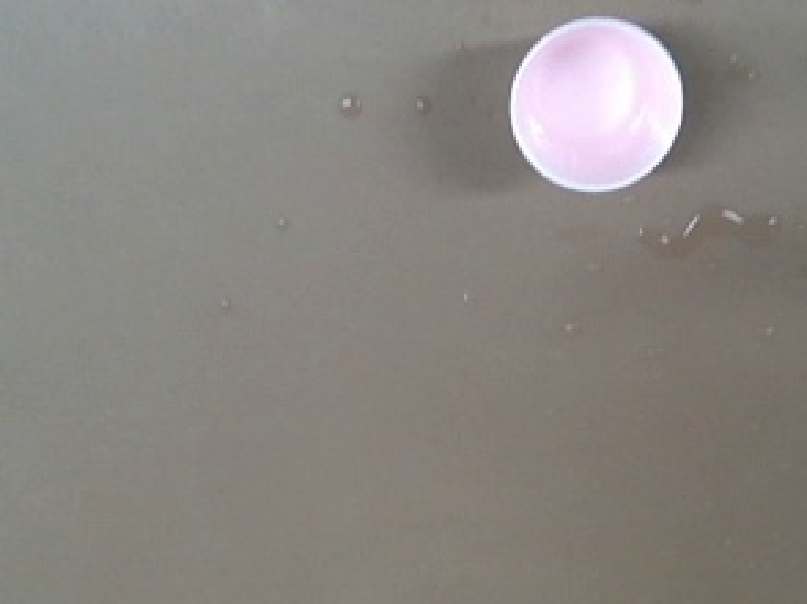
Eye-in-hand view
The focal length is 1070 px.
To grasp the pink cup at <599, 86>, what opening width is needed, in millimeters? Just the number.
77
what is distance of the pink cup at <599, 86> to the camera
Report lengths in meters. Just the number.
0.487
